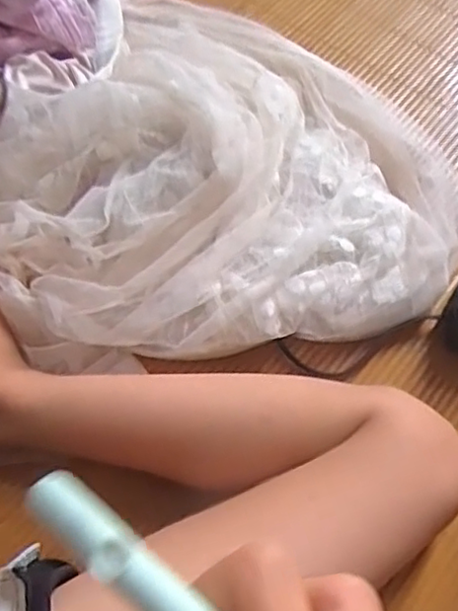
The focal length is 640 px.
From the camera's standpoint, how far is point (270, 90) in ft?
1.958

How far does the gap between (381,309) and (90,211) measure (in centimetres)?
25.5

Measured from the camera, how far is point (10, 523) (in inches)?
18.24

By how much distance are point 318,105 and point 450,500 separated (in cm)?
39.4

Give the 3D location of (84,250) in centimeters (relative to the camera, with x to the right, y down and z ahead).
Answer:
(-11.6, -4.3, 51.7)

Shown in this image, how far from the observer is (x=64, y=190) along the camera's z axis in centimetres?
55.2

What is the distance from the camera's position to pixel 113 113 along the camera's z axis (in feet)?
1.834

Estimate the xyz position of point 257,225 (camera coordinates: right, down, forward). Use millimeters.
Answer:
(23, -66, 541)

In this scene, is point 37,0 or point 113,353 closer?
point 113,353

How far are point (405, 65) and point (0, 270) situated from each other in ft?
1.534

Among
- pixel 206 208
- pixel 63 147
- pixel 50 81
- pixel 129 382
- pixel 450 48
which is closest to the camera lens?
pixel 129 382

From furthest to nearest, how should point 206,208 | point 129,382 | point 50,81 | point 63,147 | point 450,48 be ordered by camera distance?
point 450,48 → point 50,81 → point 63,147 → point 206,208 → point 129,382

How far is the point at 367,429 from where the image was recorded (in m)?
0.425

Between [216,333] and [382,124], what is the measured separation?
0.265 m

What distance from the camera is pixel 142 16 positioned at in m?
0.726

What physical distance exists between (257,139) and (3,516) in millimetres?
362

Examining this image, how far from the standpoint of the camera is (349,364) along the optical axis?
1.749ft

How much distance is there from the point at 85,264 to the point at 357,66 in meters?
0.382

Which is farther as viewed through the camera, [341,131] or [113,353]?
[341,131]

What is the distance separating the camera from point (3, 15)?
0.637m

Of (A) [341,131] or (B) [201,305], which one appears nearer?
(B) [201,305]

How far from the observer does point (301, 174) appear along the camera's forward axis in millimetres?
584

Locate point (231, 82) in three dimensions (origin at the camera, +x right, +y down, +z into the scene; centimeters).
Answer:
(0.2, -20.3, 60.4)
